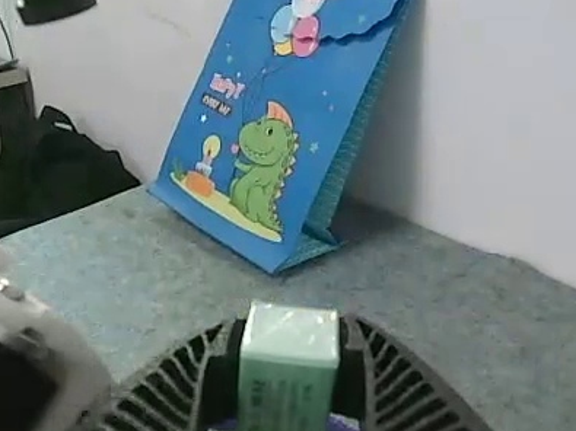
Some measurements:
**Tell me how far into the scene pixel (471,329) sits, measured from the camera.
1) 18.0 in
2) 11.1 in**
1)

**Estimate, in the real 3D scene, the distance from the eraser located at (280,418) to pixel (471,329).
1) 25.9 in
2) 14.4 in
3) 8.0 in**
2)

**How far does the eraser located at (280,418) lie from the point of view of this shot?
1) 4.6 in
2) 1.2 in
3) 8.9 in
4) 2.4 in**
1)

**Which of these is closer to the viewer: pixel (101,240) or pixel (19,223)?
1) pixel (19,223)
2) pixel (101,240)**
2)

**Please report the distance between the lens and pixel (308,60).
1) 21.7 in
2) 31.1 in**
1)

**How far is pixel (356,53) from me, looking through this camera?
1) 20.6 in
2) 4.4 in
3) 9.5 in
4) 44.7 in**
1)

